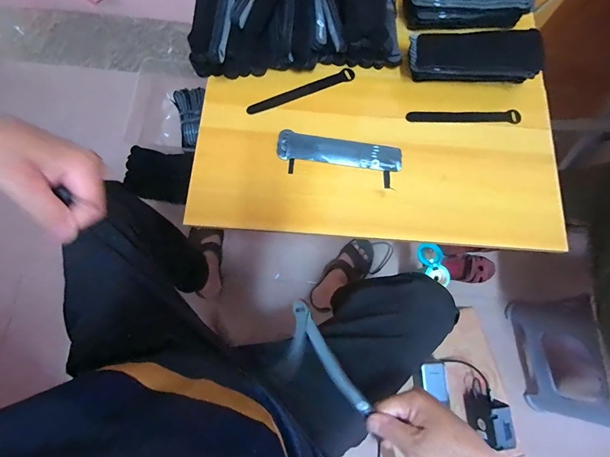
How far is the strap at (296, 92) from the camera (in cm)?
52.4
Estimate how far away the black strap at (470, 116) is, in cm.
52.1
